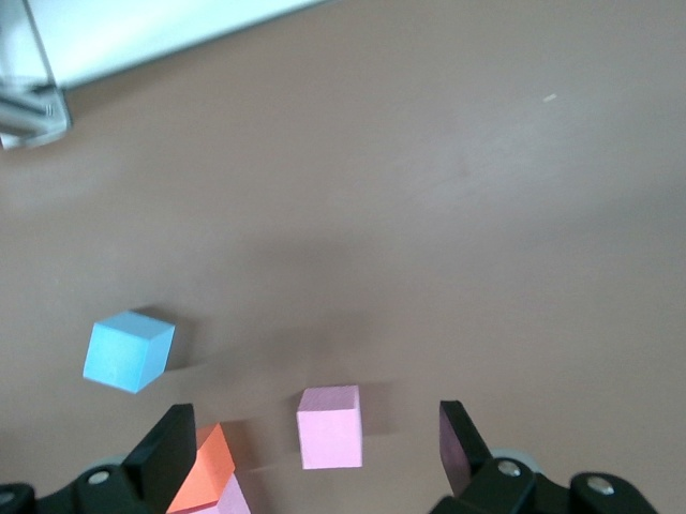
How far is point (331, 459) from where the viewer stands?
423 mm

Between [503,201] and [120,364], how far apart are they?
436 millimetres

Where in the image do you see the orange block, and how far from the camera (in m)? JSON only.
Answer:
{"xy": [204, 467], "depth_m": 0.434}

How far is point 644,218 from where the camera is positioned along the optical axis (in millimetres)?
436

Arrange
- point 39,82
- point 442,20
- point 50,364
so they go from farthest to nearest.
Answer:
point 50,364, point 39,82, point 442,20

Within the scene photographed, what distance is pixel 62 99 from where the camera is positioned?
459 mm

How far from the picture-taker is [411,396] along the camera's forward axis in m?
0.472

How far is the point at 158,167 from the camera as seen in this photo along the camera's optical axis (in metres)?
0.462

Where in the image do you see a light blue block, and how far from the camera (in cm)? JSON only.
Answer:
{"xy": [129, 351], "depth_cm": 42.3}

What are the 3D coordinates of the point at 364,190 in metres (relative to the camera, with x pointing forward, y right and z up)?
(0.450, 0.021, 0.074)

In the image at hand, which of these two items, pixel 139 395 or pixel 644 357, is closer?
pixel 644 357

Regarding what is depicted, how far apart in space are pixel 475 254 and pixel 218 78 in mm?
338

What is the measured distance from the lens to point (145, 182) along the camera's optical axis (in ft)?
1.524

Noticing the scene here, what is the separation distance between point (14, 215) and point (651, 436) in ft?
2.528

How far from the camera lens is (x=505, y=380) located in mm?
464

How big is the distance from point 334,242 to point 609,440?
1.254ft

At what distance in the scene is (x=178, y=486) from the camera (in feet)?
0.433

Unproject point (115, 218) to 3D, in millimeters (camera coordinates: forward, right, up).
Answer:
(471, -263, 45)
